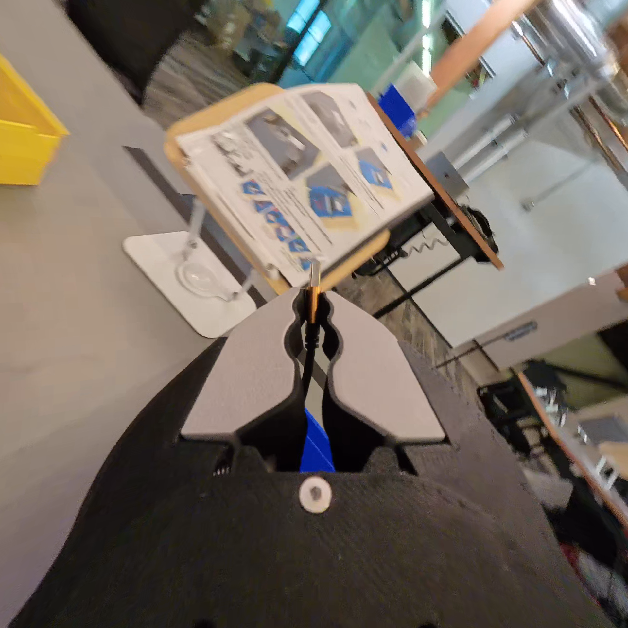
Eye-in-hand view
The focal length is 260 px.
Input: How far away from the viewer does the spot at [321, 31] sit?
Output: 456.0 cm, roughly.
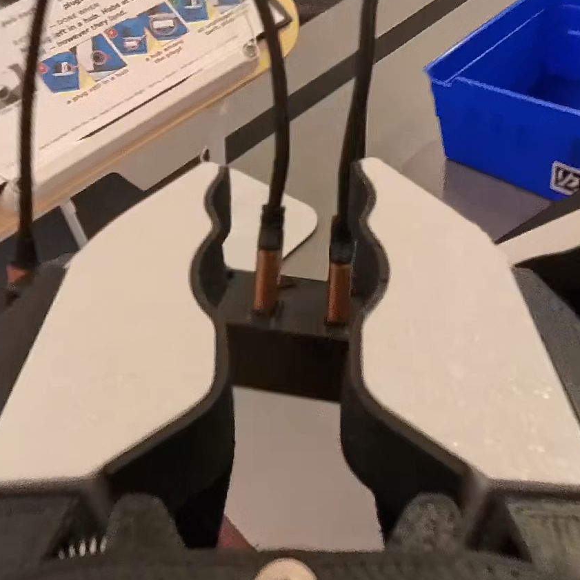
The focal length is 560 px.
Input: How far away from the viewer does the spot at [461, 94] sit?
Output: 45.6 cm, roughly.
